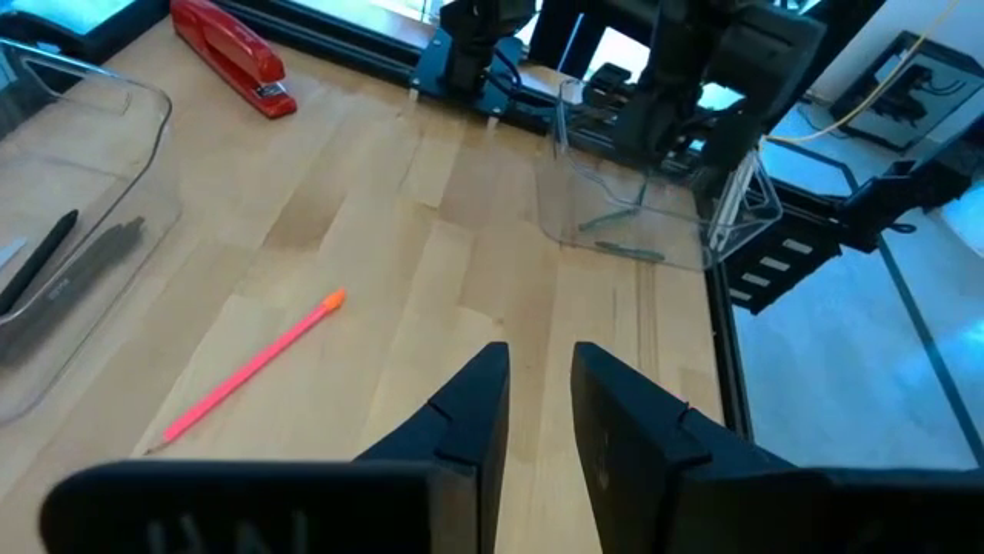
Question: so is the pink pencil left of the tool tip or what
Reply YES or NO.
Answer: YES.

Question: Advance the TCP 20 centimetres along its approach direction: would it remain short of the pink pencil? Reply YES or NO.
Answer: YES.

